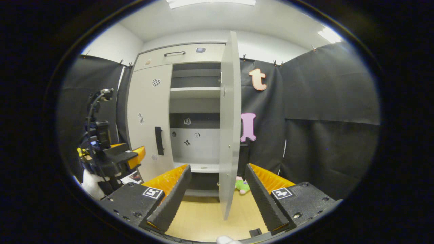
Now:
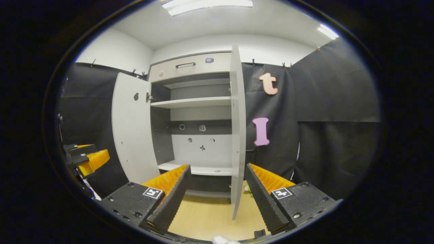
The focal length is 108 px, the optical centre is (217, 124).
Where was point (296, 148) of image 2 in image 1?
[282, 145]
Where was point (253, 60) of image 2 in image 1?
[244, 55]
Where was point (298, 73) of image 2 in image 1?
[289, 72]
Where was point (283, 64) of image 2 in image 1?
[274, 62]
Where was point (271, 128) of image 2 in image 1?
[258, 124]
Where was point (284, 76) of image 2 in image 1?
[274, 73]
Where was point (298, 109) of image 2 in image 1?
[286, 107]
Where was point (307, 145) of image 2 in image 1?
[294, 143]
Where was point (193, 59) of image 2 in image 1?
[183, 48]
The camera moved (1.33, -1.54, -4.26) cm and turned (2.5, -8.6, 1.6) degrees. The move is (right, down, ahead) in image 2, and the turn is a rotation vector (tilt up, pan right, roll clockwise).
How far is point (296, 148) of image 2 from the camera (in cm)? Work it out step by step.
Same point in image 1: (282, 145)
Lens distortion: too large to triangulate
Estimated depth ≈ 99.0 cm
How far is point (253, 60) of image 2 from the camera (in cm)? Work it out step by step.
Same point in image 1: (244, 55)
Lens distortion: too large to triangulate
Estimated depth ≈ 103.2 cm
